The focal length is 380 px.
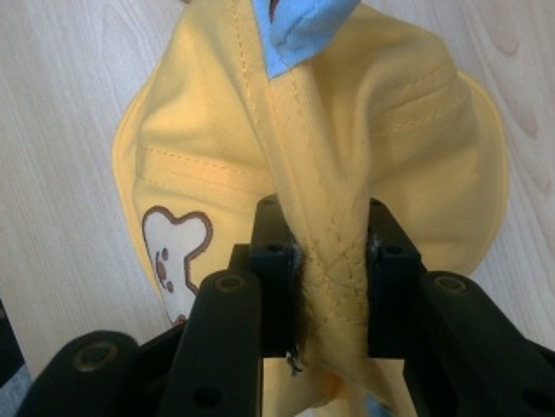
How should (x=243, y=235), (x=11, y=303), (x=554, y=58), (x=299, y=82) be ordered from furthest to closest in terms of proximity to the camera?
1. (x=11, y=303)
2. (x=554, y=58)
3. (x=243, y=235)
4. (x=299, y=82)

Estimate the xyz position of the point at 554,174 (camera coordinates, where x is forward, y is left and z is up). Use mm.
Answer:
(229, -170, 21)

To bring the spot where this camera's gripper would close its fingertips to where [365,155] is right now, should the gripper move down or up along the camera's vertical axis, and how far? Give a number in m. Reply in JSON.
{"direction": "up", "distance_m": 0.019}

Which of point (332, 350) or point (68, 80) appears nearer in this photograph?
point (332, 350)

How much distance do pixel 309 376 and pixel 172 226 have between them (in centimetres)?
7.1

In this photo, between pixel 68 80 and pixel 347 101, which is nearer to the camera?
pixel 347 101

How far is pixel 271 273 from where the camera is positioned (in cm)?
7.9

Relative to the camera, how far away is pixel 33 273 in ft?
0.796

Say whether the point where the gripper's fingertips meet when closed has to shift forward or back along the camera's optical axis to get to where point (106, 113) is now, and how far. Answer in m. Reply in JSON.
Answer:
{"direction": "forward", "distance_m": 0.119}

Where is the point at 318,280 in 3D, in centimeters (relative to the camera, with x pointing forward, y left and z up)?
(8.4, -0.9, -1.6)

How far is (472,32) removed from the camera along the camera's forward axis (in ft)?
0.726

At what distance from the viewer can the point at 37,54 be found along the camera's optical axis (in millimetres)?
228

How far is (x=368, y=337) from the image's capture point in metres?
0.085

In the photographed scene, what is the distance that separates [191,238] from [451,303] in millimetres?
86

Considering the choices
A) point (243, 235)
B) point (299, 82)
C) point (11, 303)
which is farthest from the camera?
point (11, 303)

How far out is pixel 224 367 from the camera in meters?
0.053

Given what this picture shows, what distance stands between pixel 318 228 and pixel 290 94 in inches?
1.17

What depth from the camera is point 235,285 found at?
0.075 m

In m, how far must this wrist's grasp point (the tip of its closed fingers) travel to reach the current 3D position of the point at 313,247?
0.028

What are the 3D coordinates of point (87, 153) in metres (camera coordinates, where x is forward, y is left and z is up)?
(0.234, 0.118, 0.034)

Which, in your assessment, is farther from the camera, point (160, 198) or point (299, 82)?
point (160, 198)

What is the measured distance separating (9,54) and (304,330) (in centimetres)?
25.1

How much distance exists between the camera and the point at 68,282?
24.3 cm

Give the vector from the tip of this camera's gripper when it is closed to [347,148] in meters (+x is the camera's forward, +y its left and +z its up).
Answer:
(-0.021, -0.007, 0.021)

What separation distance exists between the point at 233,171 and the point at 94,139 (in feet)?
0.498

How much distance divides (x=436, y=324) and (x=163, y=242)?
0.101 meters

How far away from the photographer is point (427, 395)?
0.068 m
